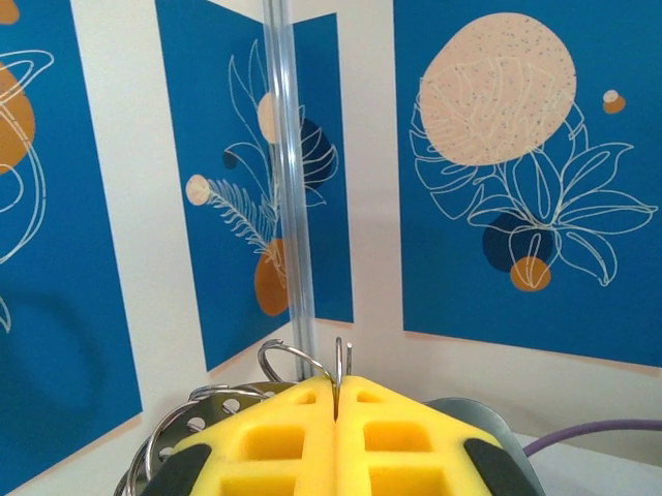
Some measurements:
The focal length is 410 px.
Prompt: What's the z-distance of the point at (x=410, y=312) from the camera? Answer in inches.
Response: approx. 31.6 in

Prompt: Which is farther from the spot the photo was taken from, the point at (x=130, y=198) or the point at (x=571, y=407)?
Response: the point at (x=571, y=407)

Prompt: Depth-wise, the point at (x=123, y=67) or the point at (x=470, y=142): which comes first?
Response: the point at (x=123, y=67)

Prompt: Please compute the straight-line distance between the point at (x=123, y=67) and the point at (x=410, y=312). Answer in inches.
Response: approx. 24.7 in

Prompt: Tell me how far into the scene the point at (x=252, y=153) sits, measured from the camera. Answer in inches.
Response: approx. 30.7 in

